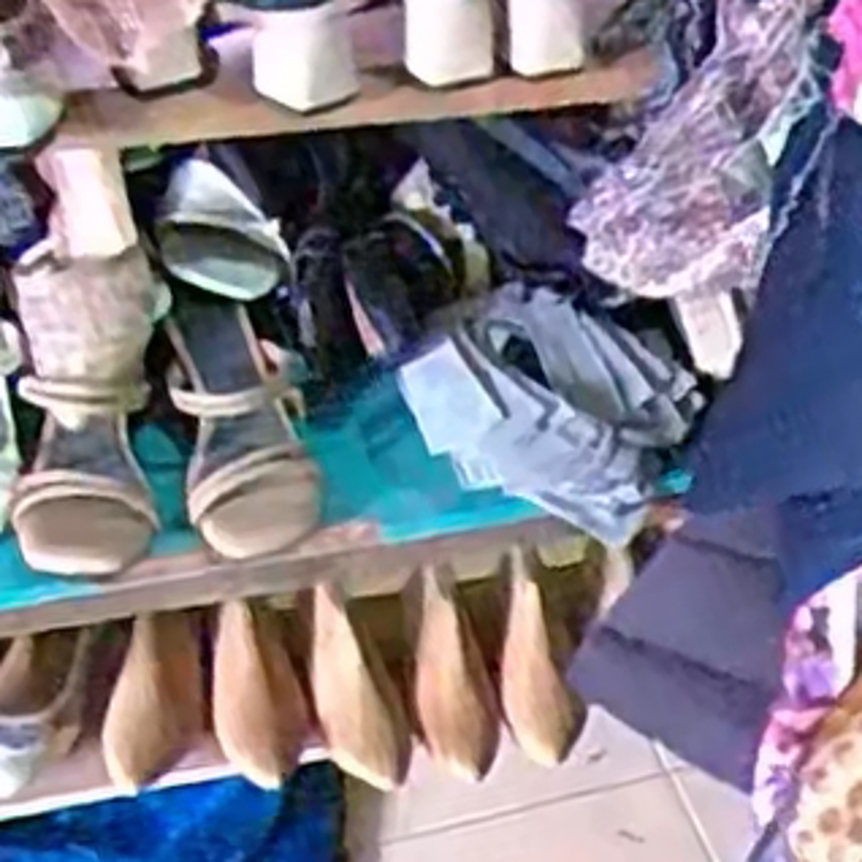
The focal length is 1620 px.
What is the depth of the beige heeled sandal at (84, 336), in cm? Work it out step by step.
Opposite edges: (86, 148), (84, 576)
Physical size ≈ 27.8 cm
Size in pixels = √((86 - 84)² + (576 - 148)²) = 428 px
Depth = focal length · physical size / size in pixels = 1620 · 27.8 / 428 = 105.2 cm
